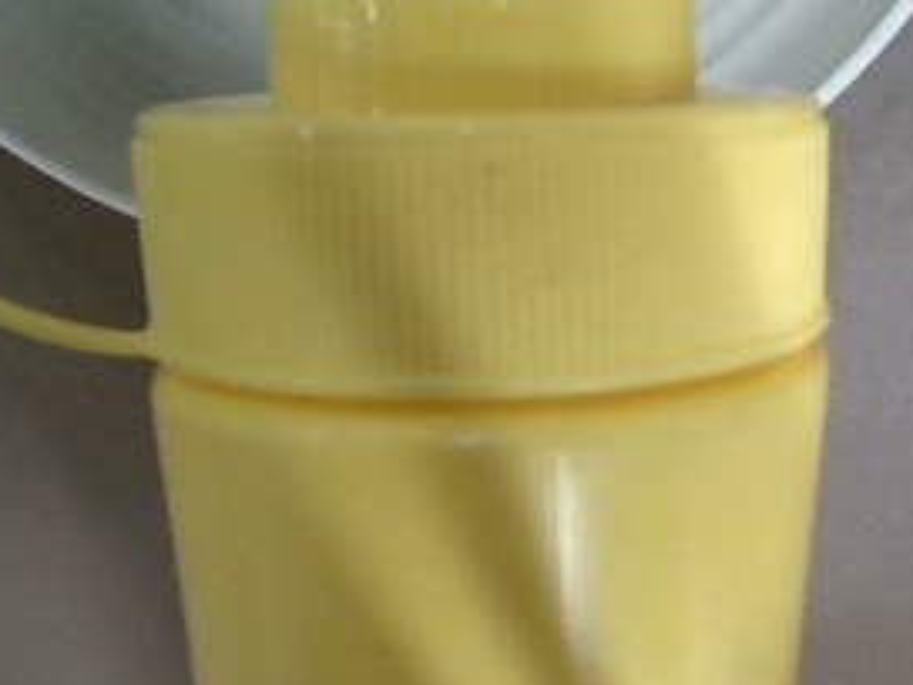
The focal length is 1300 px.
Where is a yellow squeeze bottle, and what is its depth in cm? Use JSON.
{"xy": [491, 277], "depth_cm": 8.4}
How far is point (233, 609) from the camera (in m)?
0.099
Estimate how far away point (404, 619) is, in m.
0.093
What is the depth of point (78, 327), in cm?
22.8
